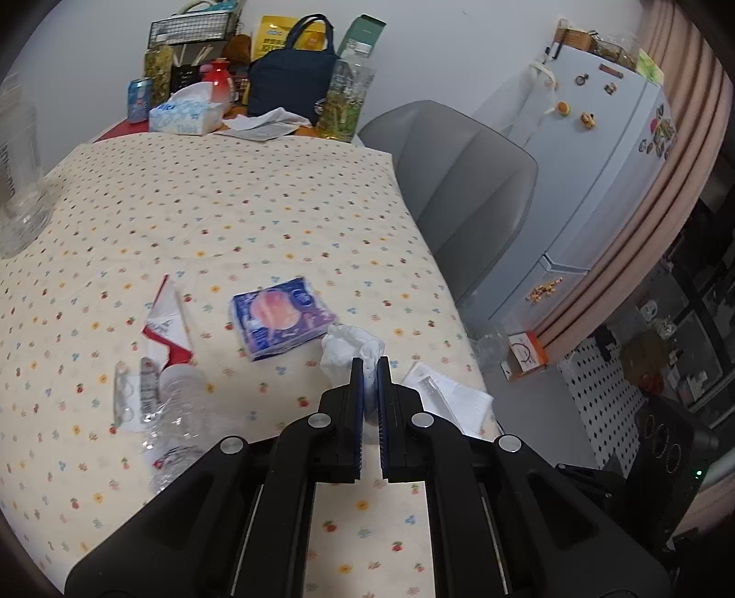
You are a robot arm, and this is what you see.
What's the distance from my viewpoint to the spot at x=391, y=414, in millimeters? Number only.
85
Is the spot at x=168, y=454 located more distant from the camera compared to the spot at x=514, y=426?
no
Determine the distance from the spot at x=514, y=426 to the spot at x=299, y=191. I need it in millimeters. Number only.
1266
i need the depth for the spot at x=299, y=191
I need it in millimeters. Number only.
353
